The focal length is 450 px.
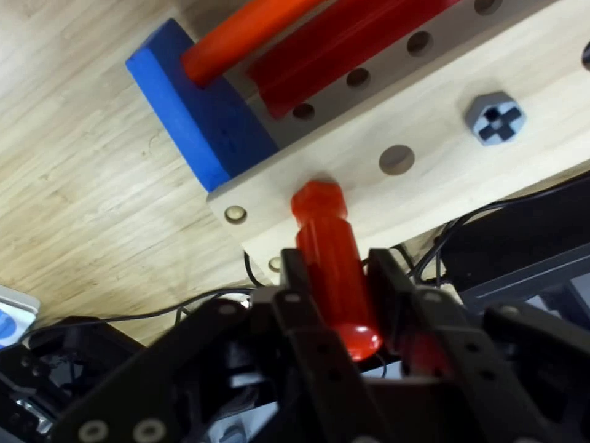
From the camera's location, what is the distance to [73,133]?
0.307 m

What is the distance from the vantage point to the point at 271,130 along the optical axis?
0.316 metres

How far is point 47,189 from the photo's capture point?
33.9cm

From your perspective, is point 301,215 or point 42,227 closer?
point 301,215

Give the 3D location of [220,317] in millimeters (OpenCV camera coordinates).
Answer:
(-19, 25, 114)

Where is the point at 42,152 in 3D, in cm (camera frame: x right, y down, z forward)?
(-18.4, -5.0, 31.5)

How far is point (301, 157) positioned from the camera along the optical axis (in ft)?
0.618

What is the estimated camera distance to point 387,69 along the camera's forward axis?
295 millimetres

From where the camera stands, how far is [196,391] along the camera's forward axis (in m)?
0.101

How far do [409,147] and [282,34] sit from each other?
0.433ft

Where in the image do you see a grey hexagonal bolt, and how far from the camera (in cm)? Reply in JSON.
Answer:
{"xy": [496, 120], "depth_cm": 18.4}

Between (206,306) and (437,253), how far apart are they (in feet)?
1.081

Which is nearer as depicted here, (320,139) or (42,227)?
(320,139)

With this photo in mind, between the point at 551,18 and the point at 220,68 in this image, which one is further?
the point at 220,68

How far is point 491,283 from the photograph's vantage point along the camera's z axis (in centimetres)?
37.6

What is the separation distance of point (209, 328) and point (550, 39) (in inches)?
6.31

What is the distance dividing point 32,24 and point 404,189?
23.2 centimetres

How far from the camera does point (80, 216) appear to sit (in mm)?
361
